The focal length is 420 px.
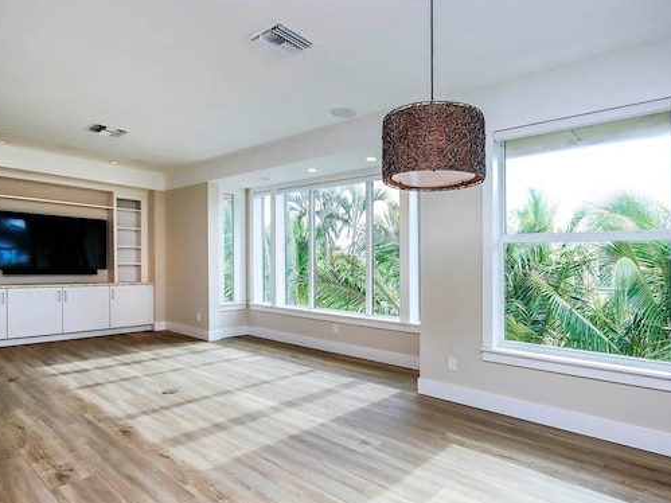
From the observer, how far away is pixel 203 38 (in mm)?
2816

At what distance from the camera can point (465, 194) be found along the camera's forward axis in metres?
3.46

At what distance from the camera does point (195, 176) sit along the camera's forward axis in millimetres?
6698

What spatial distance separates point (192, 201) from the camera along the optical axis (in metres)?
6.81

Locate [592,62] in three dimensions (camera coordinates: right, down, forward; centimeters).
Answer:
(183, -134, 284)

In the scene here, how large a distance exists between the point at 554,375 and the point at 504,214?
4.36 ft

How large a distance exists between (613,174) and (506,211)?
0.81m

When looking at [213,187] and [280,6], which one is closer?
[280,6]

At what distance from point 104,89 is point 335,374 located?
339 cm

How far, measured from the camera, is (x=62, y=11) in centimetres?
259

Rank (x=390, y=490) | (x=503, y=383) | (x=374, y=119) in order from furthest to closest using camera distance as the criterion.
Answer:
(x=374, y=119), (x=503, y=383), (x=390, y=490)

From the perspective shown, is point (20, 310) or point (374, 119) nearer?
point (374, 119)

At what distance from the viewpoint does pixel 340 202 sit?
5708 mm

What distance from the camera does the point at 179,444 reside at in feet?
9.23

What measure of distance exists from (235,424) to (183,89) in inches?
109

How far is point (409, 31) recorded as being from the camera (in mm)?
2607

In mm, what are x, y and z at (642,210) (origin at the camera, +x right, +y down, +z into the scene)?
(2135, -286, 2734)

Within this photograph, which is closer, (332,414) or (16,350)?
(332,414)

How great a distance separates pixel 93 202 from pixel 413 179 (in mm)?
6405

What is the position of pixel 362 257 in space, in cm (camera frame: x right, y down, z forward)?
(37, 8, 544)

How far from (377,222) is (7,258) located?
16.9 feet

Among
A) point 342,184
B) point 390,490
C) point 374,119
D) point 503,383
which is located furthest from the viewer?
point 342,184

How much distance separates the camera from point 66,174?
249 inches
